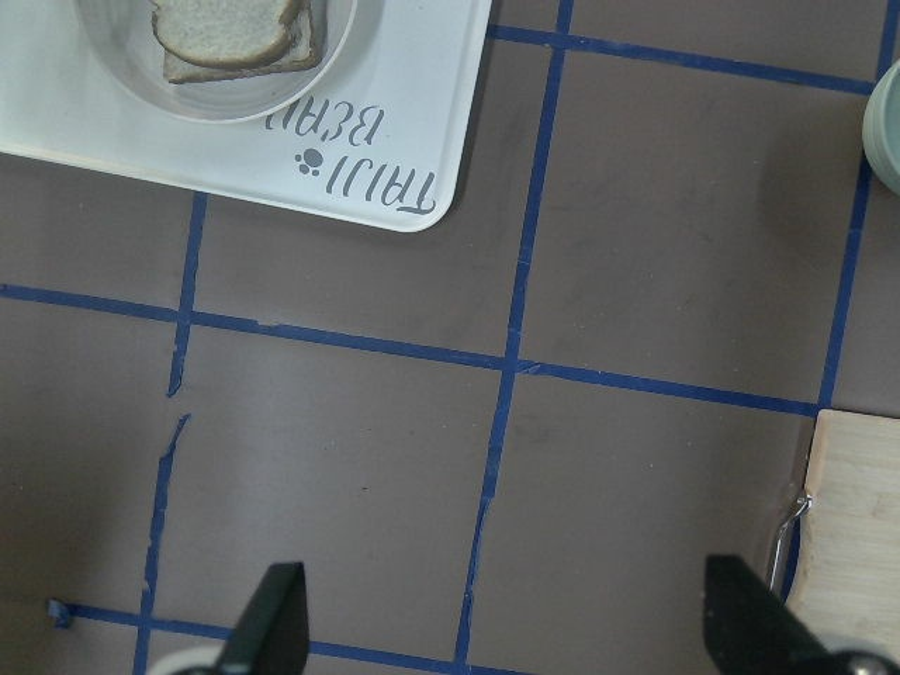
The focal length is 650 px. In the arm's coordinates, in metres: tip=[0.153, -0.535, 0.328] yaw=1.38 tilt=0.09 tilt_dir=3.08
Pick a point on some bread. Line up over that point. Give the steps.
Bread: pixel (211, 34)
Going straight down, the gripper lands at: (476, 413)
Offset right in the image ≈ -0.177 m
Offset up in the image ≈ 0.266 m
Image right, in the arm's axes = (cos(yaw), sin(yaw)) = (cos(1.38), sin(1.38)) = (0.190, 0.982)
Image up, in the arm's axes = (-sin(yaw), cos(yaw)) = (-0.982, 0.190)
Move = offset right × image right + offset up × image up = -0.177 × (0.190, 0.982) + 0.266 × (-0.982, 0.190) = (-0.295, -0.123) m
Target = tip + move = (0.153, -0.535) + (-0.295, -0.123) = (-0.142, -0.658) m
Distance to move = √((-0.295)² + (-0.123)²) = 0.320 m
Lined up already (within 0.02 m)? 0.320 ≥ 0.02, so no
